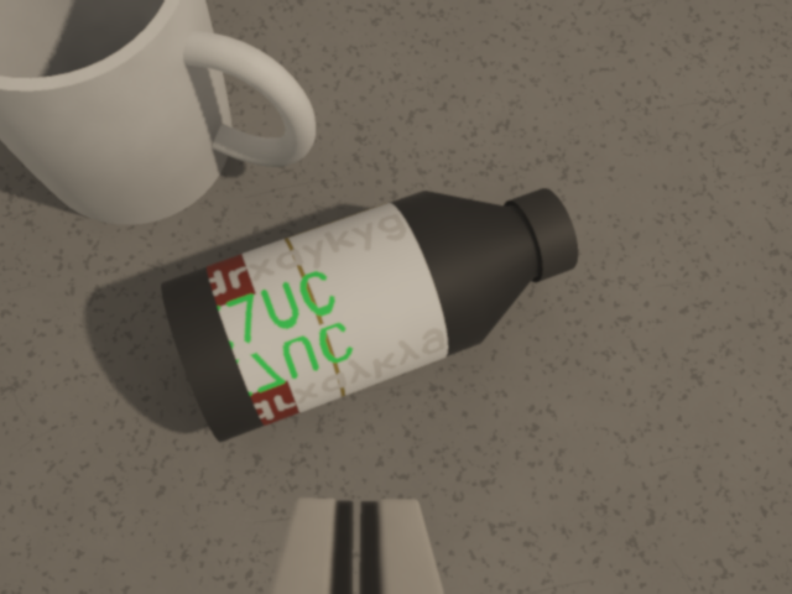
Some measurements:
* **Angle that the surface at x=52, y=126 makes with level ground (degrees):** 90
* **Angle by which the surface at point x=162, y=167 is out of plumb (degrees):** 2
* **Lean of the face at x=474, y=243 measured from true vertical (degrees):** 60
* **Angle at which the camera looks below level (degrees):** 73
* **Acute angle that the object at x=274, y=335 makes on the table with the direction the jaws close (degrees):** 22
